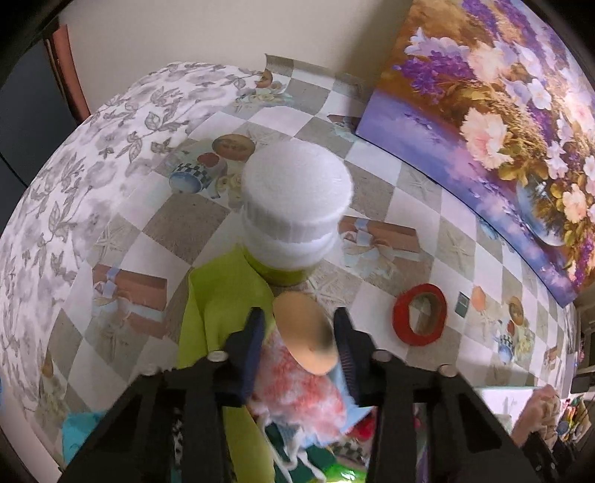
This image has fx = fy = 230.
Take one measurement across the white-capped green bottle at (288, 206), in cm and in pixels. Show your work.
Actual size ≈ 6.8 cm
Edge pixels: (266, 265), (313, 143)
Apparent size = √((313 - 266)² + (265 - 143)²) = 131 px
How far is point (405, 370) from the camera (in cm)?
6.8
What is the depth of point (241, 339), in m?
0.090
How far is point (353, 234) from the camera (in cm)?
20.6
